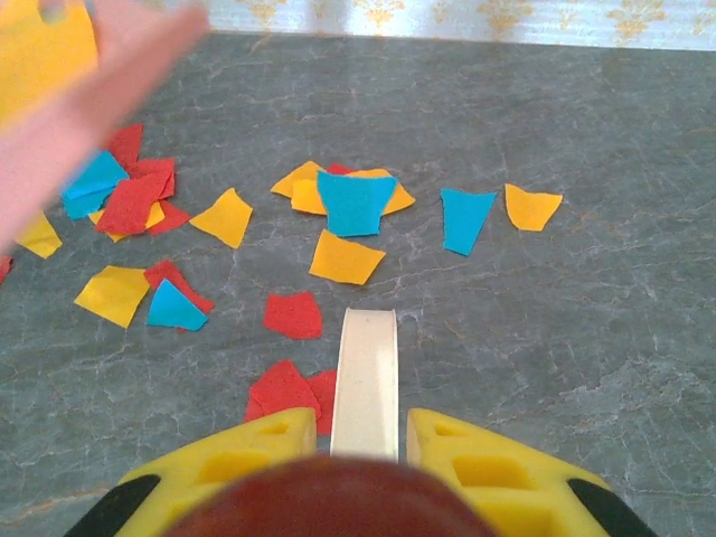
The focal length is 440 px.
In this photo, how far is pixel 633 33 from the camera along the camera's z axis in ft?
1.620

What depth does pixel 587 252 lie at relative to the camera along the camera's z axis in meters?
0.355

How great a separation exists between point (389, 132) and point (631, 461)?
1.104 feet

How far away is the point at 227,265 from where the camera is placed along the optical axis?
1.175ft

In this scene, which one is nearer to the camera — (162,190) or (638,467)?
(638,467)

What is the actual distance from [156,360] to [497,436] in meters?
0.297

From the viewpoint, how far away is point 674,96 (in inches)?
17.94

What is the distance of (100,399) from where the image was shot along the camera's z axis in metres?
0.301

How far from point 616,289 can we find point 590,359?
0.220 ft

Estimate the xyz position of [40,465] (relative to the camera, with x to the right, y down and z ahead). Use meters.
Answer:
(-0.207, 0.130, 0.280)

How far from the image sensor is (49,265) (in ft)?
1.193

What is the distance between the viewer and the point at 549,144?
1.387ft

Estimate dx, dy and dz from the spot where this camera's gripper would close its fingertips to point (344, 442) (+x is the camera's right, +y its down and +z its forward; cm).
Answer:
(-0.7, 2.4, 5.3)

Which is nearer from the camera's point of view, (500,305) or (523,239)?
(500,305)

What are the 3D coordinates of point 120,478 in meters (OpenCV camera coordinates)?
(-0.153, 0.135, 0.274)

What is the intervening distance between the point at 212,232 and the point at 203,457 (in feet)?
1.074

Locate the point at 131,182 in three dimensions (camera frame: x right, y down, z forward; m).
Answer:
(-0.216, -0.076, 0.405)

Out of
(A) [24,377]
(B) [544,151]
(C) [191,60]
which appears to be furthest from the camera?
(C) [191,60]

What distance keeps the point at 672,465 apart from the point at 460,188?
254mm

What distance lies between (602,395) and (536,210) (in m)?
0.160

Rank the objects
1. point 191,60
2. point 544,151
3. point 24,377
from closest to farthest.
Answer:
1. point 24,377
2. point 544,151
3. point 191,60

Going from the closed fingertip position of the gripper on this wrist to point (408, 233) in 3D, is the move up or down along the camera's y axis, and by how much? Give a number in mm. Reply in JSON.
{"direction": "up", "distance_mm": 62}

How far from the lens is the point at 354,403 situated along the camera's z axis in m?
0.153

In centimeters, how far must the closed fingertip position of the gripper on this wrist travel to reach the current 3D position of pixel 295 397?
21.7

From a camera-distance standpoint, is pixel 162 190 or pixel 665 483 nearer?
pixel 665 483

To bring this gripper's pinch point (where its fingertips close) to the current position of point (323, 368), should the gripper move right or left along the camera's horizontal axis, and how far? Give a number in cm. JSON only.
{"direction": "left", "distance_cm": 2.8}

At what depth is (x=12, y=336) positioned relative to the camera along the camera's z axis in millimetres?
329
